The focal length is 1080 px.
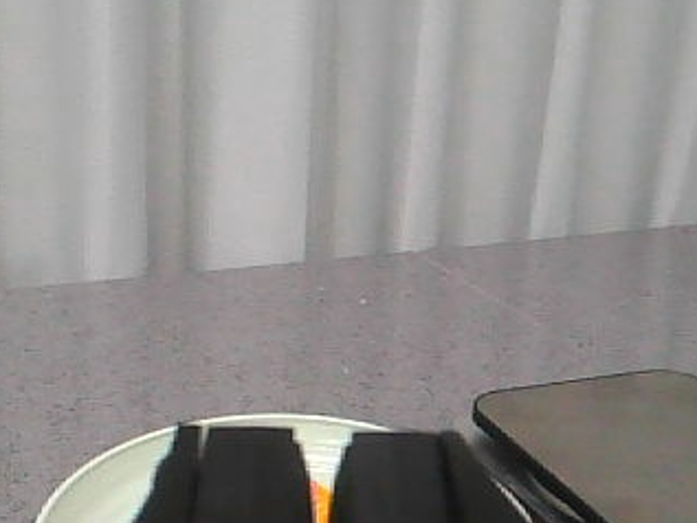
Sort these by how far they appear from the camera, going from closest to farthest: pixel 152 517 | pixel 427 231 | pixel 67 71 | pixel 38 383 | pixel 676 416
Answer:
pixel 152 517, pixel 676 416, pixel 38 383, pixel 67 71, pixel 427 231

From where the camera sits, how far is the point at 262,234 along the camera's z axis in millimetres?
809

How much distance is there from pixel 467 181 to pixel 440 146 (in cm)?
4.4

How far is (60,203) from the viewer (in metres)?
0.76

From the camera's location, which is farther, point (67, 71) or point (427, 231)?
point (427, 231)

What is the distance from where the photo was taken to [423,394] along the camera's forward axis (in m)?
0.62

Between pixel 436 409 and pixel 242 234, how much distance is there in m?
0.26

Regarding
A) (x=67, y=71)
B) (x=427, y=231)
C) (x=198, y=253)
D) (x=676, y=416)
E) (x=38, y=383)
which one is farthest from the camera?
(x=427, y=231)

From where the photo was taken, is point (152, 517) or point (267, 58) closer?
point (152, 517)

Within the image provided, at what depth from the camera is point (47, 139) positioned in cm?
73.9

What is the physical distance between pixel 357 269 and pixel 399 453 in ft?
2.35

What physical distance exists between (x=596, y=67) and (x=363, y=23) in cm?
21.8

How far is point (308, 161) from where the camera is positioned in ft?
2.67

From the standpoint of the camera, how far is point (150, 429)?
1.834 ft

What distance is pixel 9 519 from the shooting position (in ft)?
1.54

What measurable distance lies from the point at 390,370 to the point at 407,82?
0.28 m

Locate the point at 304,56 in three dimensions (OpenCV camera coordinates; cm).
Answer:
(-3.2, -14.8, 77.5)

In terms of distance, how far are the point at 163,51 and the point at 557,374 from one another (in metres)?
0.35

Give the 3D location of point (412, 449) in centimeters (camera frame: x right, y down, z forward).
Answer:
(0.7, 1.9, 11.2)

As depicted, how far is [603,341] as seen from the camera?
2.327 ft

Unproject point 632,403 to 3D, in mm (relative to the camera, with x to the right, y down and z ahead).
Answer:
(141, 70, 539)

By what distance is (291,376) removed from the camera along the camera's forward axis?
24.88 inches

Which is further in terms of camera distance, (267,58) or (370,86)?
(370,86)
